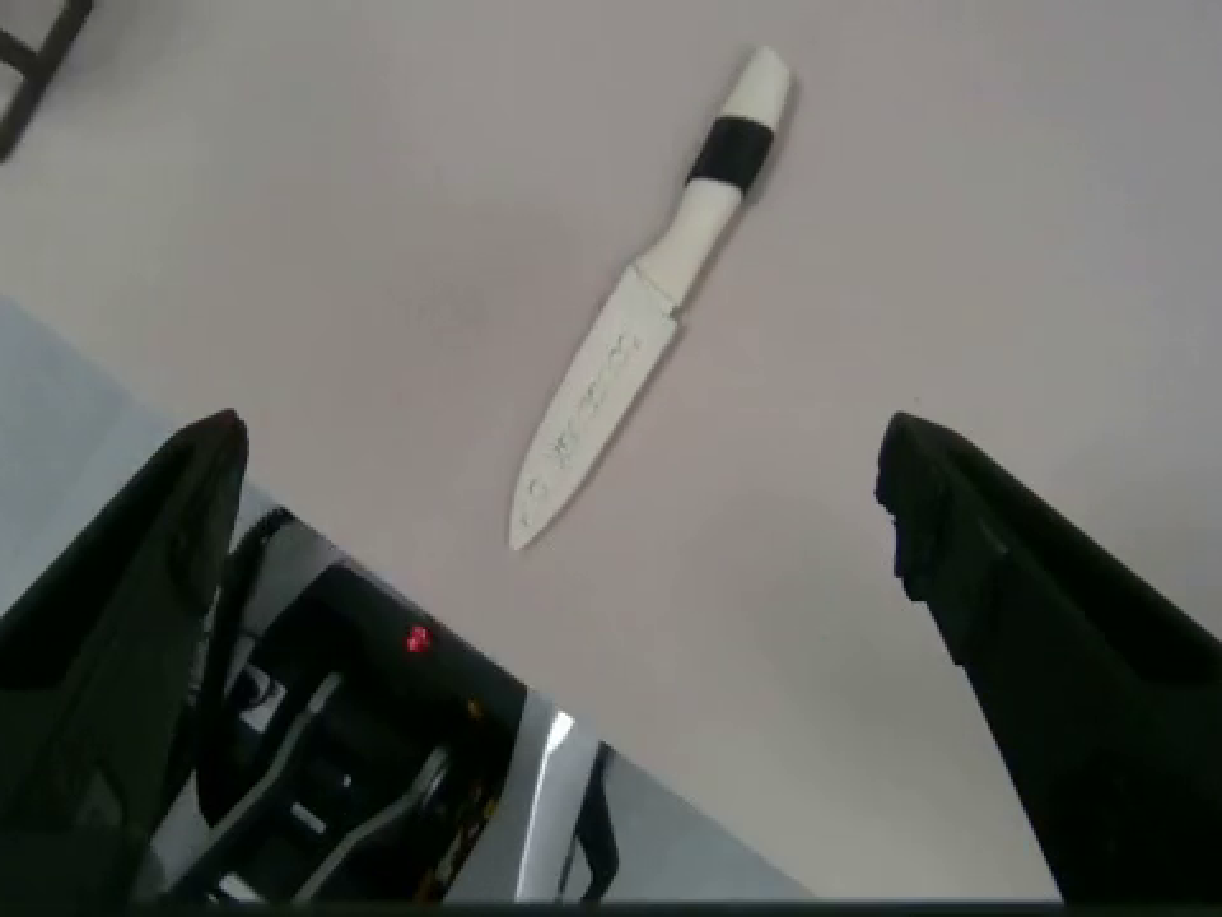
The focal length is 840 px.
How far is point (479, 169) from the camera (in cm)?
32.7
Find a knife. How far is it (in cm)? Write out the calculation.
Pixel: (635, 327)
Opposite edges: (511, 543), (783, 68)
Size in pixels = sqrt((783 - 511)^2 + (543 - 68)^2) = 547 px
Physical size: about 19.8 cm
Distance from the camera = focal length * physical size / size in pixels = 840 * 19.8 / 547 = 30.4 cm
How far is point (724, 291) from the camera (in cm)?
30.2
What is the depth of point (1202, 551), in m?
0.262
